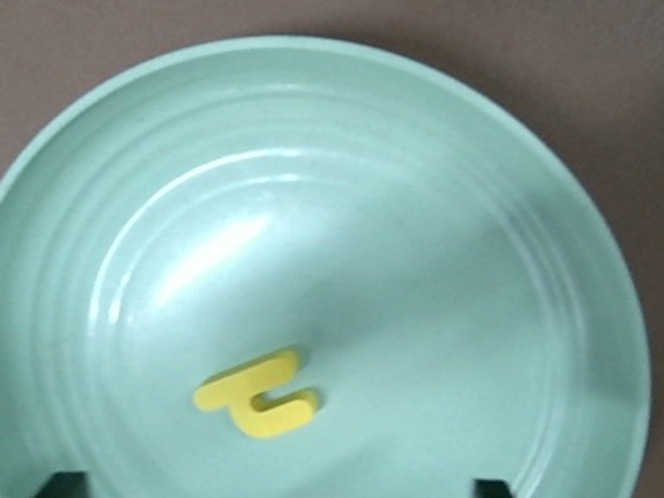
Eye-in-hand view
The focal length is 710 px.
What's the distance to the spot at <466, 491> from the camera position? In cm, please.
The depth is 22.3 cm.
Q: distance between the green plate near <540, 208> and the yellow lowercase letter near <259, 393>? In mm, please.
My estimate is 101 mm.
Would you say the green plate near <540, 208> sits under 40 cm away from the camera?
yes
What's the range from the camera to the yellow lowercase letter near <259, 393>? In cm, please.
About 22.1 cm from the camera.
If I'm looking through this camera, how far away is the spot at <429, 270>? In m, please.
The depth is 0.211 m.
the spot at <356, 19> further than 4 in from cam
yes
